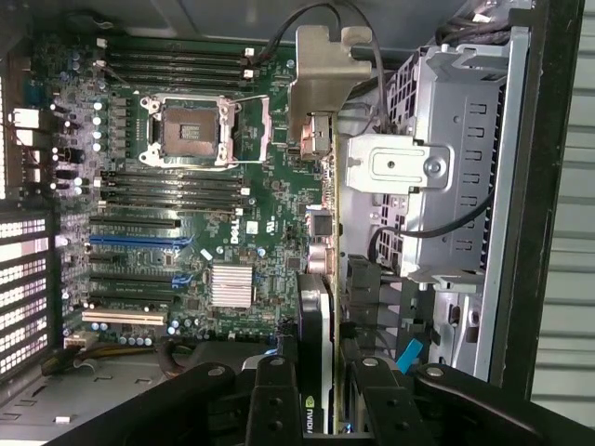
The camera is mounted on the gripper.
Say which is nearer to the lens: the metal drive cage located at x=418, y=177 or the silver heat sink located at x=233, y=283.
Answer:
The metal drive cage
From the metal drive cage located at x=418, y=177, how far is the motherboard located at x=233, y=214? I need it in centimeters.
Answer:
17.1 cm
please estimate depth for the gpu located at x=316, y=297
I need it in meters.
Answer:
0.139 m
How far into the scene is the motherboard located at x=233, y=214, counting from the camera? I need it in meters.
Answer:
0.351 m
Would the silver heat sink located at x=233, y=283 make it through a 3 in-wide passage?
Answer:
Yes
